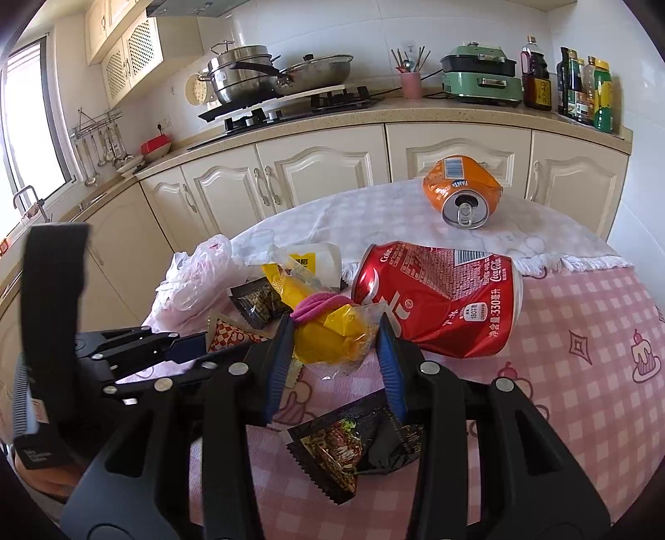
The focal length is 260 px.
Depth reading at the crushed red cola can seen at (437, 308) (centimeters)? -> 14.1 cm
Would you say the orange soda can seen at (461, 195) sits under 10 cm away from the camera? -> no
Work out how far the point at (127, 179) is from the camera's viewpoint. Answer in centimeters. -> 95.3 cm
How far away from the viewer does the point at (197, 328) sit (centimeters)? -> 20.6 cm
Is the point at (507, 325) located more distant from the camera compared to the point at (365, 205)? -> no
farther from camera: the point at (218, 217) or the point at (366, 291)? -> the point at (218, 217)
